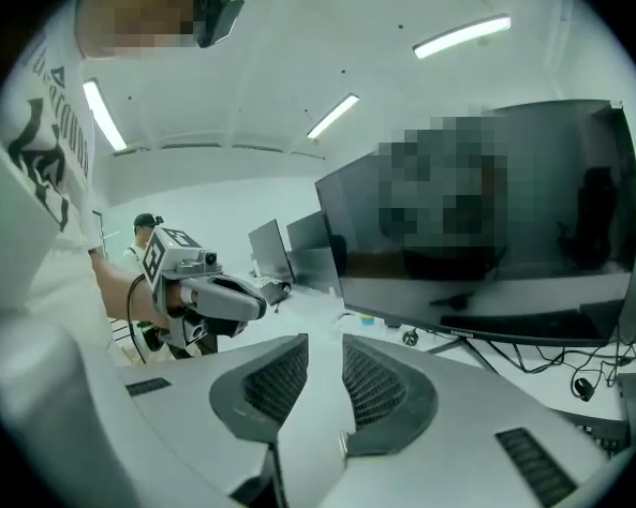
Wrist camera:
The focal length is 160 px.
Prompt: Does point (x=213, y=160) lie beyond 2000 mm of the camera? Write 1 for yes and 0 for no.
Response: 1

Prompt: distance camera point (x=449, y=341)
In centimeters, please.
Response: I'd estimate 32.0 cm.

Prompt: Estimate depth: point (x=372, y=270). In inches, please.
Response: It's 14.0 in away.

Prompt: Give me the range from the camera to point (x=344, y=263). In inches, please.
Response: Roughly 16.4 in from the viewpoint.

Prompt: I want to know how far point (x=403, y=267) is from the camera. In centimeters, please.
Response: Estimated at 29.5 cm.

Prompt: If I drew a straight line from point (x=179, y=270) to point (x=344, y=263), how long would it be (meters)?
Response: Looks like 0.348 m.

